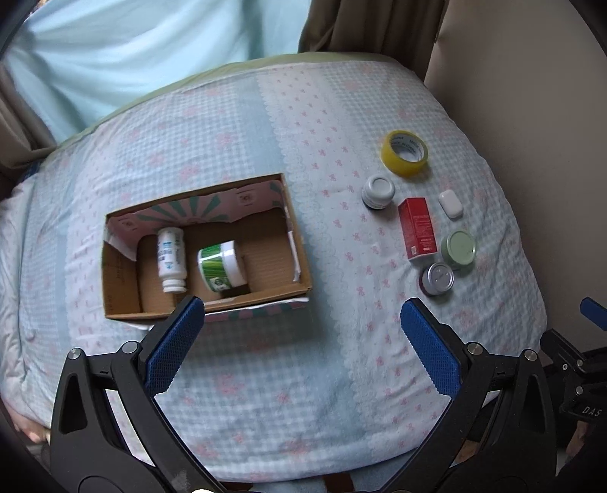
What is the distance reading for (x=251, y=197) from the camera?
343 mm

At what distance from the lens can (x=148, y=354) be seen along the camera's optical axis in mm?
61

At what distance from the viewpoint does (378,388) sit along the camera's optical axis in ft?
0.959

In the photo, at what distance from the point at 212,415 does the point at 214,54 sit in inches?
42.48

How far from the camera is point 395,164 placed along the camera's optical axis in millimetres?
414

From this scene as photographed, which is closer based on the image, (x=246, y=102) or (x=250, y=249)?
(x=250, y=249)

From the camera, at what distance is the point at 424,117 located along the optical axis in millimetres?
495

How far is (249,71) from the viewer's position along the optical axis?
1.761ft

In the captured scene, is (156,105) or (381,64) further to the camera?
(381,64)

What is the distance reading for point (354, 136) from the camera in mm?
460

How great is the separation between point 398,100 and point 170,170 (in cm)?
57.9

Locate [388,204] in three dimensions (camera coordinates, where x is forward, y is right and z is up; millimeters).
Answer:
(409, 155, 52)

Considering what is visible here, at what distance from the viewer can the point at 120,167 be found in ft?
1.411

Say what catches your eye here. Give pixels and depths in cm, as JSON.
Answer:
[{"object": "box", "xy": [114, 288], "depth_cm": 26.8}, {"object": "green-labelled white-lidded tub", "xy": [222, 267], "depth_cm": 30.0}, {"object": "white plastic pill bottle", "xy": [171, 257], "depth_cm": 31.9}, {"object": "checked blue-and-pink bedspread", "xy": [266, 379], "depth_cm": 30.0}]

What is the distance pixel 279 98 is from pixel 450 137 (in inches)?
17.45

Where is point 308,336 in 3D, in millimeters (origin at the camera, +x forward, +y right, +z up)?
(329, 7, -158)

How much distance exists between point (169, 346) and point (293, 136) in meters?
0.453

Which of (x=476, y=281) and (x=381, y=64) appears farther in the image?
(x=381, y=64)
